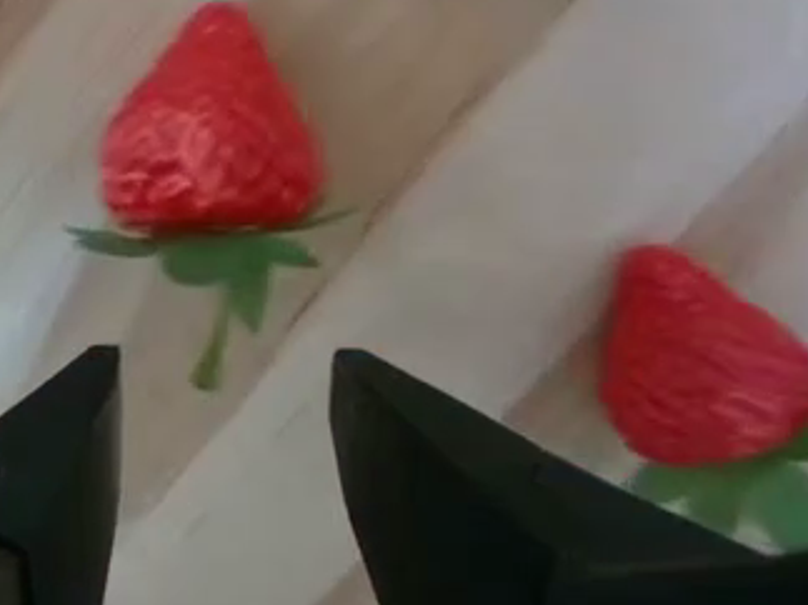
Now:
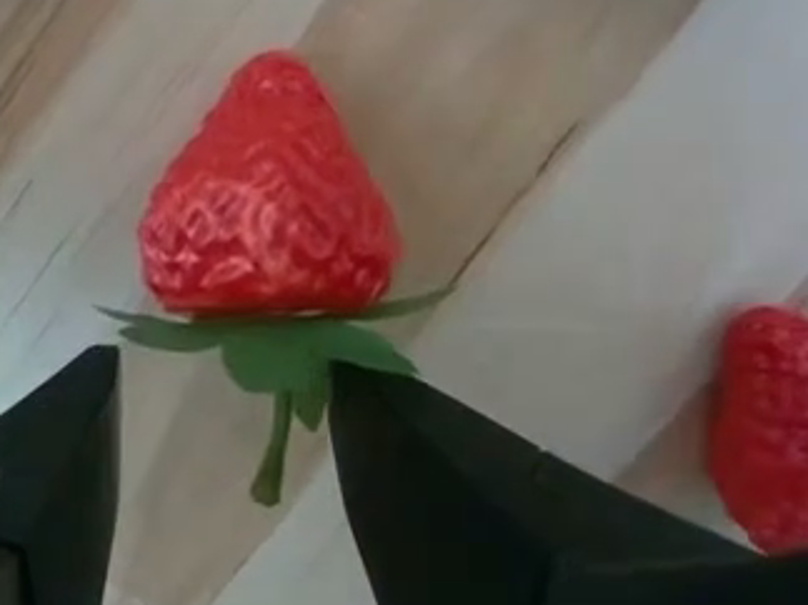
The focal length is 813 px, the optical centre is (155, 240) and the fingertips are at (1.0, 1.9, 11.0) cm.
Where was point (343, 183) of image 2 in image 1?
[272, 113]
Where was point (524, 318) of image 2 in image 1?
[442, 248]
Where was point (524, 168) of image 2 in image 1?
[445, 110]
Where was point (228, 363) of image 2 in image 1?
[172, 266]
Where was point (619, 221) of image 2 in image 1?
[528, 163]
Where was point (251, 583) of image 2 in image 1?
[200, 475]
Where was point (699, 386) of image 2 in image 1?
[593, 314]
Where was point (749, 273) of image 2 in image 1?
[643, 212]
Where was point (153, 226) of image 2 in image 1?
[110, 149]
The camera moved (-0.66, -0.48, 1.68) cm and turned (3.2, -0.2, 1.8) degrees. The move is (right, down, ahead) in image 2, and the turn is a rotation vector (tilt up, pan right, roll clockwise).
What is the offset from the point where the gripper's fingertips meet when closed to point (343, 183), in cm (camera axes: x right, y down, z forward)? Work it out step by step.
In image 1: (272, 113)
Lens distortion: small
Corrected for the turn = (272, 113) rotated by (-3.2, 0.2, -1.8) degrees = (271, 155)
Disparity in x = 271 - 343 = -72 px
Pixels from centre = 271 - 155 = 116 px
Depth = (focal length * move right - pixels from centre * move ahead) / disparity = (813 * (-0.66) - 116 * 1.68) / (-72) = (-536.58 - 194.88) / (-72) = -731.46 / (-72) = 10.2 cm
Right of the camera = (x - centre x) * depth / focal length = (343 - 155) * 10.2 / 813 = 2.4 cm
Down from the camera = (y - centre y) * depth / focal length = (183 - 240) * 10.2 / 813 = -0.7 cm
From the fingertips = (right, down, depth) - fingertips = (2.4, -0.7, 10.2) - (1.0, 1.9, 11.0) = (1.4, -2.6, -0.8) cm
If I closed now, would that point be between the fingertips? no
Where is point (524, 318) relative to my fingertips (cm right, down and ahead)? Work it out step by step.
In image 1: (442, 248)
Lens distortion: small
Corrected for the turn = (442, 248) rotated by (-3.2, 0.2, -1.8) degrees = (447, 284)
Disparity in x = 447 - 524 = -77 px
Pixels from centre = 447 - 155 = 292 px
Depth = (focal length * move right - pixels from centre * move ahead) / disparity = (813 * (-0.66) - 292 * 1.68) / (-77) = (-536.58 - 490.56) / (-77) = -1027.14 / (-77) = 13.3 cm
Right of the camera = (x - centre x) * depth / focal length = (524 - 155) * 13.3 / 813 = 6.0 cm
Down from the camera = (y - centre y) * depth / focal length = (318 - 240) * 13.3 / 813 = 1.3 cm
From the fingertips = (right, down, depth) - fingertips = (6.0, 1.3, 13.3) - (1.0, 1.9, 11.0) = (5.0, -0.6, 2.3) cm
If I closed now, would that point be between the fingertips? no
